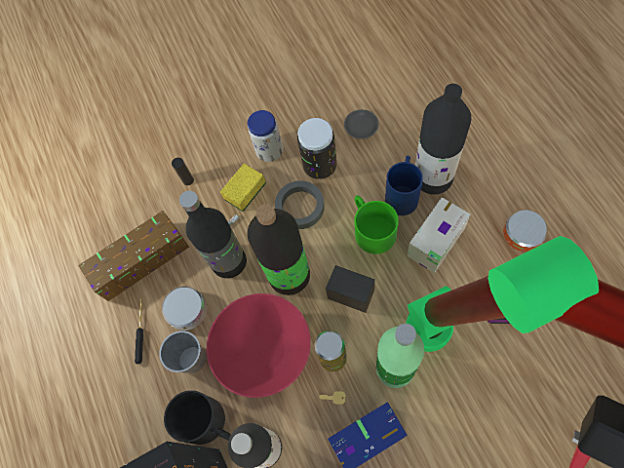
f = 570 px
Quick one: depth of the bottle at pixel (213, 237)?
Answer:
around 102.5 cm
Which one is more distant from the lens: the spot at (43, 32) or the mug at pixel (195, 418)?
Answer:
the spot at (43, 32)
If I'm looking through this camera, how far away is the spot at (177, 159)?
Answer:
around 123.5 cm
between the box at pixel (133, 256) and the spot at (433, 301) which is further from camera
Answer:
the box at pixel (133, 256)
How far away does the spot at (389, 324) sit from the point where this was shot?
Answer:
around 113.9 cm
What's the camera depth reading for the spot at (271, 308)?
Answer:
around 113.8 cm
